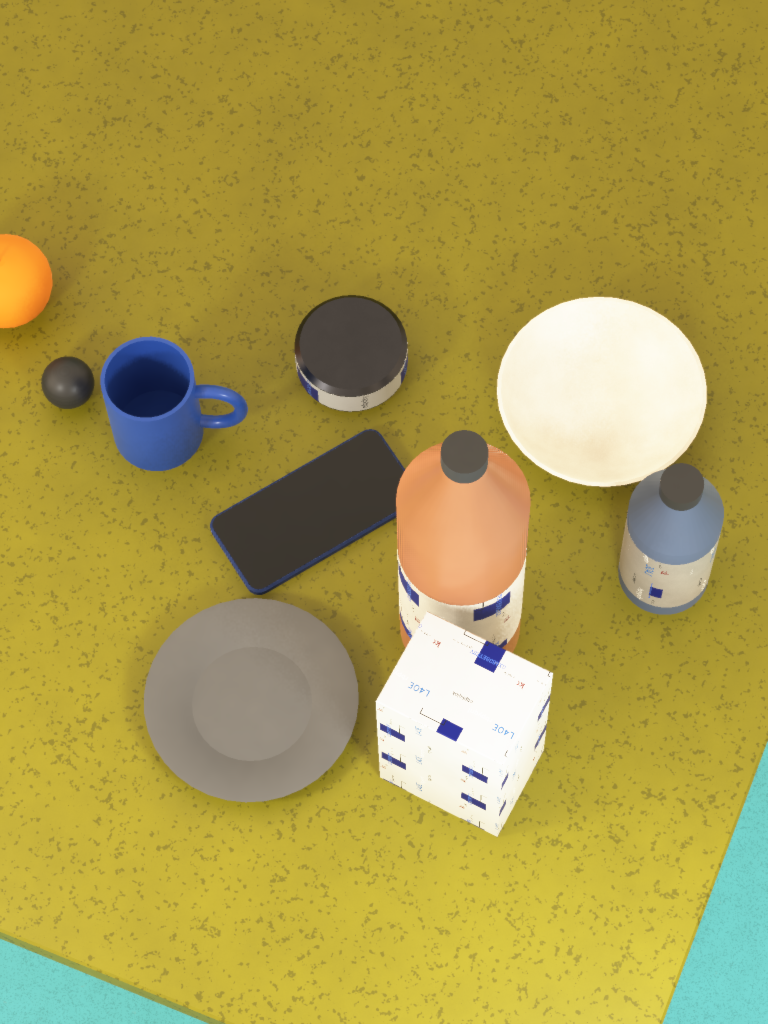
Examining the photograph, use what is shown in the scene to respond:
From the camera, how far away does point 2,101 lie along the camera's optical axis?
7.205 ft

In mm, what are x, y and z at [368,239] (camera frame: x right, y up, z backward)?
(-12, 212, -2143)

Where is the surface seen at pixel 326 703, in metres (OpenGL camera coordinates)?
(-0.041, -0.138, -1.986)

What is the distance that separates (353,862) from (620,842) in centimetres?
18.9

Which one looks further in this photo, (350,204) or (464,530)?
(350,204)

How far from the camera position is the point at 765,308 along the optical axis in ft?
6.936

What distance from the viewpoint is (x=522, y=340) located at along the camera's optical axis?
2.068 meters

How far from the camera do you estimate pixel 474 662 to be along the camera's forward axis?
5.995 ft

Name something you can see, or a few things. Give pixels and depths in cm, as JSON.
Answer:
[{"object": "ball", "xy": [67, 382], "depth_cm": 205.7}, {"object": "phone", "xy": [310, 512], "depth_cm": 204.5}]

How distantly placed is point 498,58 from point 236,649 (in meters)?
0.540

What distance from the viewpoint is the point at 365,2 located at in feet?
7.305

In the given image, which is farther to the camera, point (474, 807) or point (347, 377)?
point (347, 377)

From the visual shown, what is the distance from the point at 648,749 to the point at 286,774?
260 mm

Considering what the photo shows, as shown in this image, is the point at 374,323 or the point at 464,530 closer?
the point at 464,530

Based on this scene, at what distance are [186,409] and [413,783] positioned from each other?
31.8 cm

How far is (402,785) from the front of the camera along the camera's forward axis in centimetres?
196.2

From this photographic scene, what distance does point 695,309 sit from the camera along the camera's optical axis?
6.938ft

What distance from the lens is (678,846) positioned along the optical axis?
1.951 meters
